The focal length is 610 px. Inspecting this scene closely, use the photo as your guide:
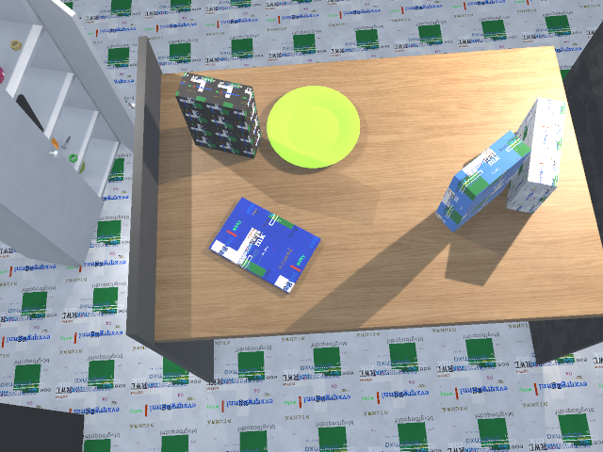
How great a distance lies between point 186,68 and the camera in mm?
2442

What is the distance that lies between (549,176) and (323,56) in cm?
141.0

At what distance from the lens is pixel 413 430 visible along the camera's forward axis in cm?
194.8

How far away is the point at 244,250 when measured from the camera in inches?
52.58

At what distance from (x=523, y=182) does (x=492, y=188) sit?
80mm

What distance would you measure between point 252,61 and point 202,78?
124.9 centimetres

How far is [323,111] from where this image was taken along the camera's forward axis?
4.775 feet

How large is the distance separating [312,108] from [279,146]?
5.14 inches

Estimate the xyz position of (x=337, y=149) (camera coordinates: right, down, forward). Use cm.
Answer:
(8.4, -17.8, 141.2)

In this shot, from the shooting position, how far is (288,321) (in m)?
1.288

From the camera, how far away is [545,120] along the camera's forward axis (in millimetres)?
1269

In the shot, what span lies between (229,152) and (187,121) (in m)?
0.136

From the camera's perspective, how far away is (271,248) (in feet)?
4.381

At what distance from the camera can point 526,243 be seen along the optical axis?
4.375ft

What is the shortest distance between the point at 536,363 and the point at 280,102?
4.072 feet

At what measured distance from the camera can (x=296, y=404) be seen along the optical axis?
1984 millimetres

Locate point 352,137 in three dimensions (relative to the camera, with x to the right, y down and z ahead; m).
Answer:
(0.119, -0.208, 1.419)

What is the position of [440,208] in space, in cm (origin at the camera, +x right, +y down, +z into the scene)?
(29.9, -3.8, 131.8)
